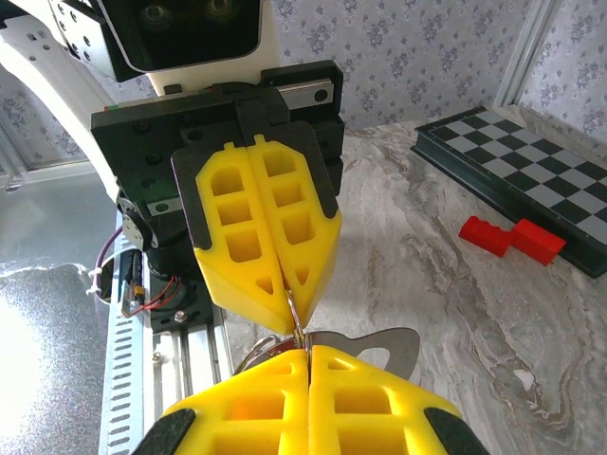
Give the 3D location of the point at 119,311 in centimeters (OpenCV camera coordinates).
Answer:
(-22.3, 10.1, 44.4)

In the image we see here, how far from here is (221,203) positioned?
0.403ft

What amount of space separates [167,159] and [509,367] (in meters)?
0.41

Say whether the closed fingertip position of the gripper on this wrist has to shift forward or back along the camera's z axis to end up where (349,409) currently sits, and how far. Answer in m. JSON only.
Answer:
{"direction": "back", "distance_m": 0.021}

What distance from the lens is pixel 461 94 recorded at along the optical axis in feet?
2.75

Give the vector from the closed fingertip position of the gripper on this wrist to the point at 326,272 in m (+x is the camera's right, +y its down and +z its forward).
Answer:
(0.007, -0.020, 0.035)

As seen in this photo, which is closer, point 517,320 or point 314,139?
point 314,139

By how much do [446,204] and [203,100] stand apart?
1.680 ft

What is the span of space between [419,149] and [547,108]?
0.35 meters

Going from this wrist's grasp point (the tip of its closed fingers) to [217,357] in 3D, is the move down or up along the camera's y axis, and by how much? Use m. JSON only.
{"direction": "down", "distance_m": 0.106}

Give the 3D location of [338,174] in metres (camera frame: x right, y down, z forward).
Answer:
(0.017, -0.027, 0.188)

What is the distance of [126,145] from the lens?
0.14 meters

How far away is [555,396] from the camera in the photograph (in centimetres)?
37.1

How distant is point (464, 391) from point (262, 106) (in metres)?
0.36

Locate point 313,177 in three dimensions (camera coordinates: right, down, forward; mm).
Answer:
(3, -18, 131)

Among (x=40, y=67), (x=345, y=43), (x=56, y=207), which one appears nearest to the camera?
(x=40, y=67)

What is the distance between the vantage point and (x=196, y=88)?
0.509ft

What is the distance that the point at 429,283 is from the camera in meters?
0.47

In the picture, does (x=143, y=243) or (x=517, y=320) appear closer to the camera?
(x=143, y=243)

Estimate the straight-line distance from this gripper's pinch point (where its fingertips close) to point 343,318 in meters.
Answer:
0.35

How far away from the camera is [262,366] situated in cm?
8.1

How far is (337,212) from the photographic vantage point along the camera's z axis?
0.418ft

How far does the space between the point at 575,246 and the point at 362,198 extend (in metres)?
0.29

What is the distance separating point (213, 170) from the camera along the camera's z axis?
126mm

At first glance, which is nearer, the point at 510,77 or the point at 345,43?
the point at 345,43

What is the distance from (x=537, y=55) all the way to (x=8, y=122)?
40.30 inches

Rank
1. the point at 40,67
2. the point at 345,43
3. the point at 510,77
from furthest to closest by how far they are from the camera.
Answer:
1. the point at 510,77
2. the point at 345,43
3. the point at 40,67
